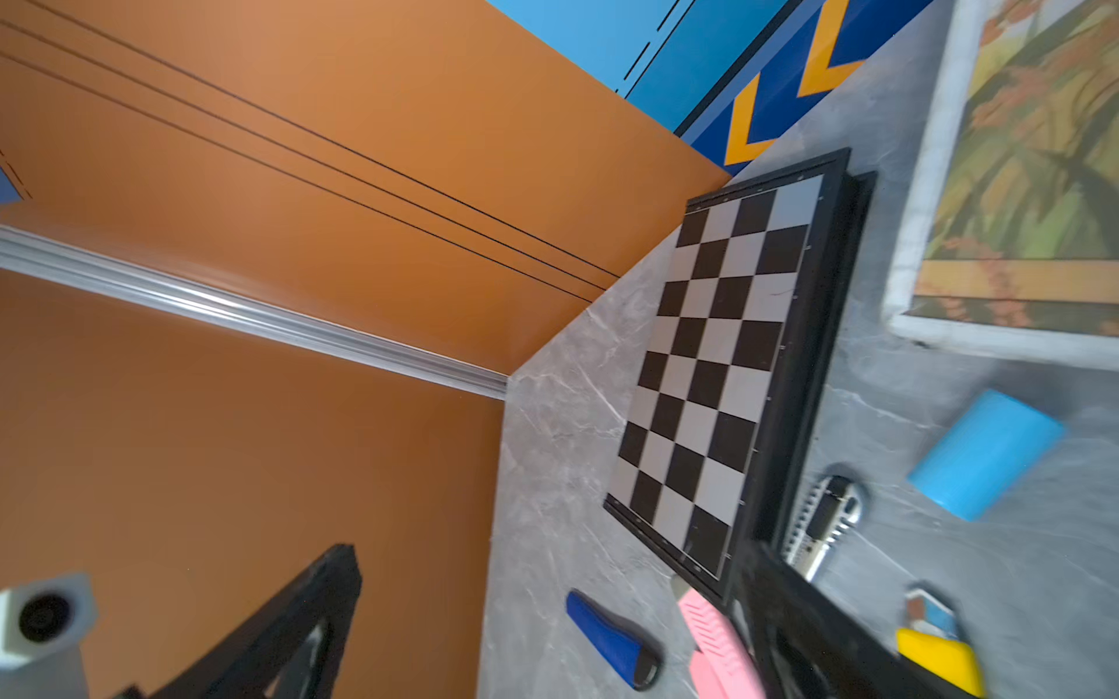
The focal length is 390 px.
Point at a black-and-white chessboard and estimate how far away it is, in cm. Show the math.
Pixel: (743, 324)
Endpoints: (678, 570), (788, 168)
Apparent size = sqrt((788 - 678)**2 + (570 - 168)**2) = 417 px
Physical size ~ 31.8 cm
Depth = focal length * physical size / apparent size = 390 * 31.8 / 417 = 29.7 cm
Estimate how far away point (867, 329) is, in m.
0.271
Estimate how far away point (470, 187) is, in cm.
48.7
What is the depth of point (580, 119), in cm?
40.9
